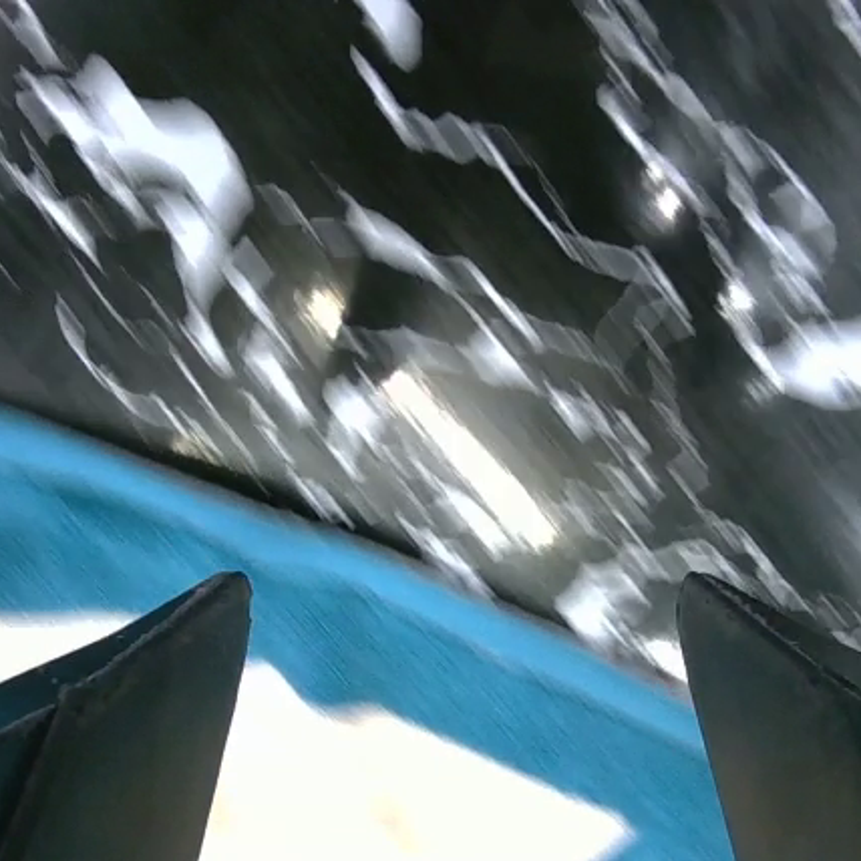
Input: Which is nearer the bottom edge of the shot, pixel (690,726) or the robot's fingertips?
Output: pixel (690,726)
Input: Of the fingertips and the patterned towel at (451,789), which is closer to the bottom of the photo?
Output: the patterned towel at (451,789)
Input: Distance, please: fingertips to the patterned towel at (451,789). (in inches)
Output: 4.8 inches
